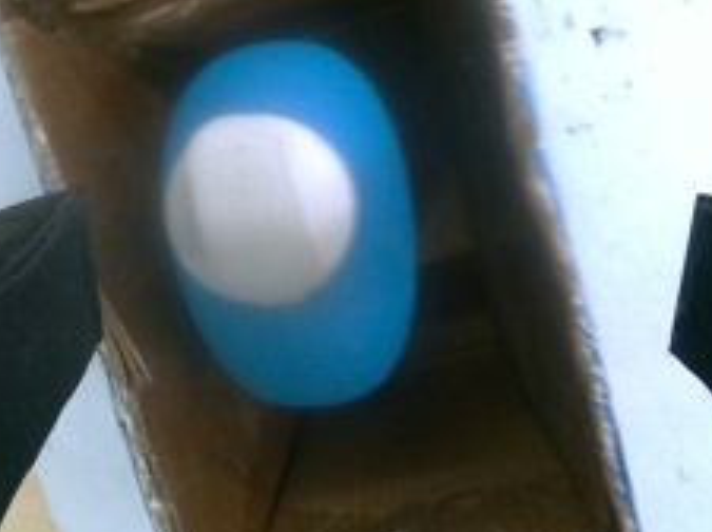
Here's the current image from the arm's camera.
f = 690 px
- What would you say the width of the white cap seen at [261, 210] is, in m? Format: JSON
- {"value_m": 0.032}
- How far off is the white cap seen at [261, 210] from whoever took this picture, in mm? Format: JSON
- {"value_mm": 112}
